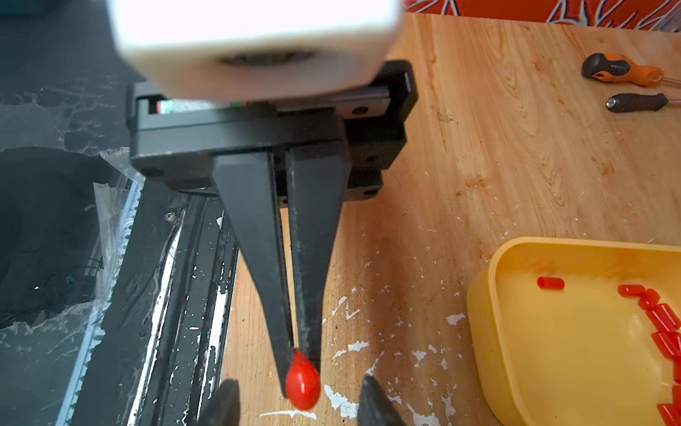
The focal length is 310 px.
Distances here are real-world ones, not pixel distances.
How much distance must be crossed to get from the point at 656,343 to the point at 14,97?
2.628ft

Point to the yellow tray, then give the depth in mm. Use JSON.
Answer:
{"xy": [484, 293], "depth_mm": 291}

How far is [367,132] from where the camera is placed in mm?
123

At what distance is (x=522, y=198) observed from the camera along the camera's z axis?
0.419 m

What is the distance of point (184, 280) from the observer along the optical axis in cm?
30.1

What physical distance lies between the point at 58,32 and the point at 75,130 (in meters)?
0.198

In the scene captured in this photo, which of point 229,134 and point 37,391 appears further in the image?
point 37,391

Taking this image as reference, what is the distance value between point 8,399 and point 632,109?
822 millimetres

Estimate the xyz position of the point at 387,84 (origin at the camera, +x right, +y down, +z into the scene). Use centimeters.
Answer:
(1.7, -4.6, 12.2)

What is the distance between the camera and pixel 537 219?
1.338 ft

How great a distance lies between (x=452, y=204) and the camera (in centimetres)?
39.9

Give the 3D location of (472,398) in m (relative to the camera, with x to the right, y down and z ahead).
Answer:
(0.120, 0.162, 0.304)

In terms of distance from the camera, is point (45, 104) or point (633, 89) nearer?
point (45, 104)

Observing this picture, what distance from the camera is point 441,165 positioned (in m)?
0.424

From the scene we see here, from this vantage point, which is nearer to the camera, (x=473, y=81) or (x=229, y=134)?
(x=229, y=134)

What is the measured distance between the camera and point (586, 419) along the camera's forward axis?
1.023 ft

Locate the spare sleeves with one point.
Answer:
(679,355)

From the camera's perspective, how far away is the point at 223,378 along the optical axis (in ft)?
0.883

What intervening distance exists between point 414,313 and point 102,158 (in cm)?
40.0
